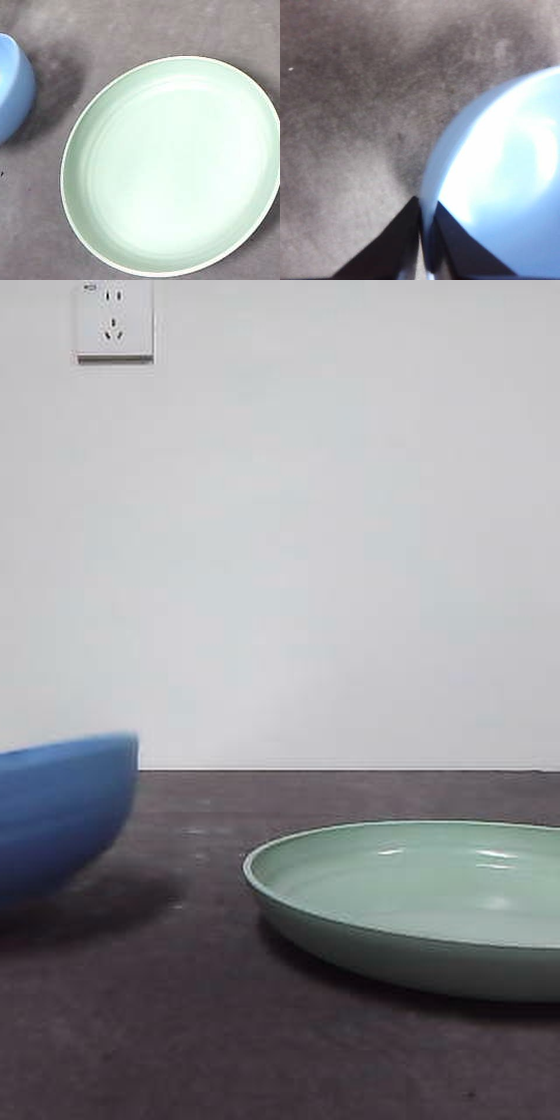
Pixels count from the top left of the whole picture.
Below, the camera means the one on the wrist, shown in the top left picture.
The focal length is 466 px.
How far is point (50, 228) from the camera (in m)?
0.435
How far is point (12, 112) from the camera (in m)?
0.460
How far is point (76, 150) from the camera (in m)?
0.435
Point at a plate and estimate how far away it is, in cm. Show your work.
Location: (173, 164)
Edges: (172, 57), (172, 276)
Size in pixels = 276 - 57 = 219 px
True size ≈ 19.6 cm
Depth = focal length × true size / size in pixels = 466 × 19.6 / 219 = 41.7 cm
